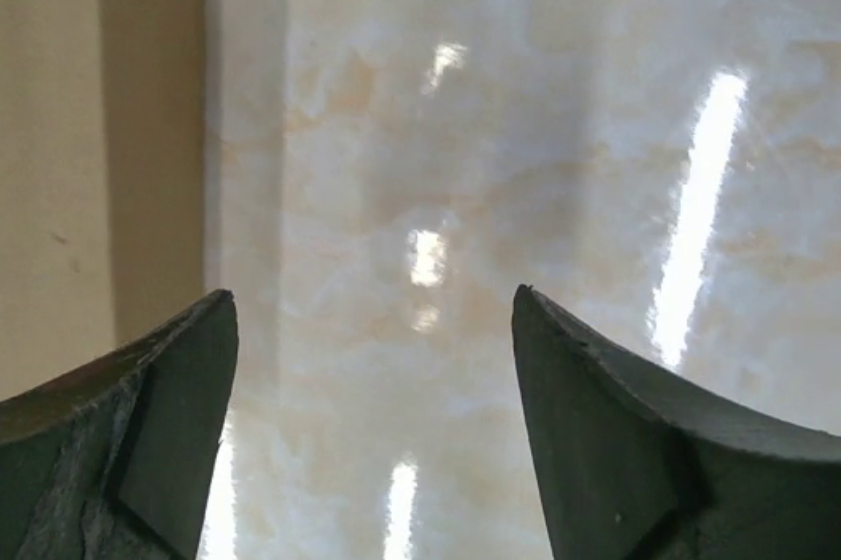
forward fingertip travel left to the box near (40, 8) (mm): 67
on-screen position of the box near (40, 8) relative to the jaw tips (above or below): above
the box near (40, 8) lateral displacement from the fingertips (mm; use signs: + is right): -88
